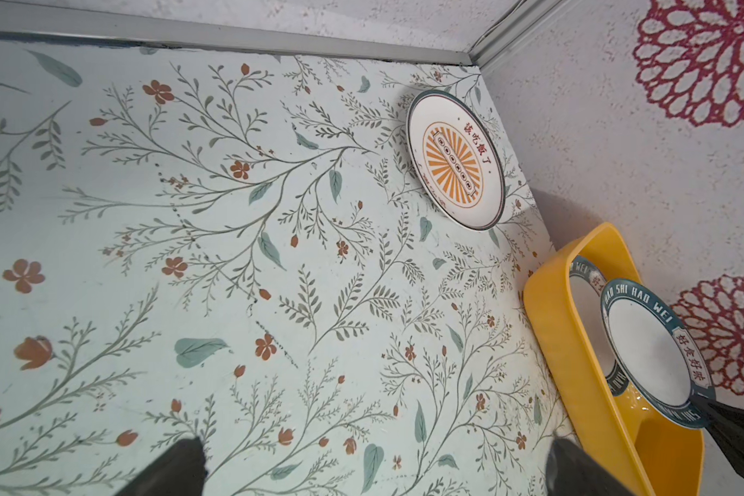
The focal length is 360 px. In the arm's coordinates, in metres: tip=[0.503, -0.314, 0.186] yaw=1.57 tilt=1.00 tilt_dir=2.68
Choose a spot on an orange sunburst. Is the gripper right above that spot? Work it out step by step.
Orange sunburst: pixel (453, 165)
Where the gripper would land: (203, 431)
Error right in the picture: about 0.254 m
Error up in the picture: about 0.284 m
Picture right, in the arm's axes = (cos(yaw), sin(yaw)) = (cos(1.57), sin(1.57)) = (0.001, 1.000)
Picture up, in the arm's axes = (-sin(yaw), cos(yaw)) = (-1.000, 0.001)
Move = error right * picture right + error up * picture up = 0.254 * (0.001, 1.000) + 0.284 * (-1.000, 0.001) = (-0.284, 0.254) m
Goal = tip + move = (0.503, -0.314) + (-0.284, 0.254) = (0.219, -0.060) m
Length of the move = sqrt((-0.284)^2 + 0.254^2) = 0.381 m
Lined up (within 0.02 m)? 0.381 >= 0.02, so no
